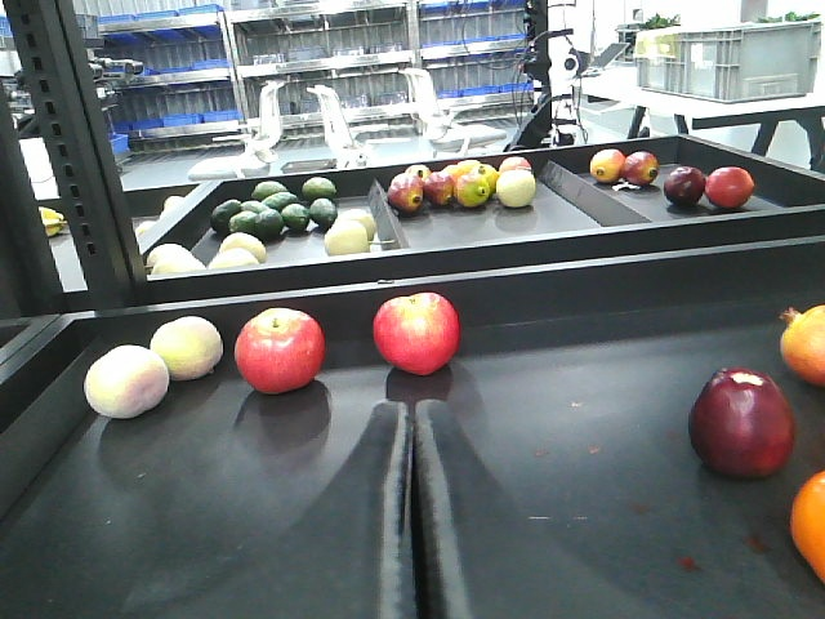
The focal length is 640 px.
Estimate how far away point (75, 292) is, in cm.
92.0
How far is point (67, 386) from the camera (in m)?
0.74
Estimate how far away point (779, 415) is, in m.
0.49
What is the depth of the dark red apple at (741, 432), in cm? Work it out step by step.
Physical span ≈ 8.4 cm
Edge pixels: (741, 368), (741, 476)
Span in the image = 476 − 368 = 108 px
Depth = focal length × physical span ÷ span in the image = 640 × 8.4 ÷ 108 = 49.8 cm
